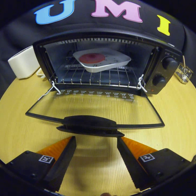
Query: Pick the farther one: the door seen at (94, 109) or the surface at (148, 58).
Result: the door seen at (94, 109)
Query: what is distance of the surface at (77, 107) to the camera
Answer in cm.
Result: about 22.4 cm
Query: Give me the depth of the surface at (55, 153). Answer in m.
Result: about 0.081 m
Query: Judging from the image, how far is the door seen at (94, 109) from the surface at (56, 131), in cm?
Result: about 11.4 cm
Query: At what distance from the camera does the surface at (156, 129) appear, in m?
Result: about 0.184 m
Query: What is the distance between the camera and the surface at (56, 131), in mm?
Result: about 178 mm
